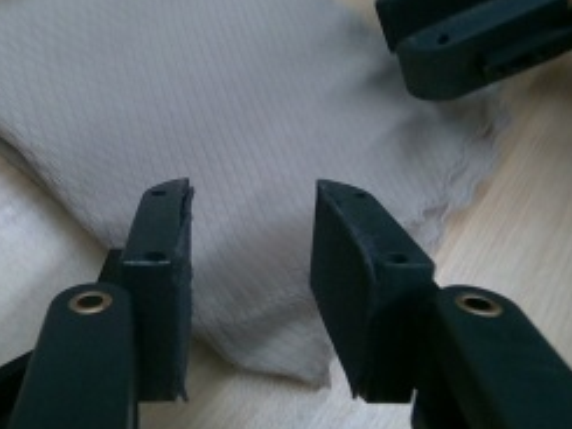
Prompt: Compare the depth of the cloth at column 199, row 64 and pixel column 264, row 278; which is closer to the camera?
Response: pixel column 264, row 278

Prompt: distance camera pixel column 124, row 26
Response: 15.1 centimeters

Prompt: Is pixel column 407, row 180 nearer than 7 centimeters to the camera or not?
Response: no

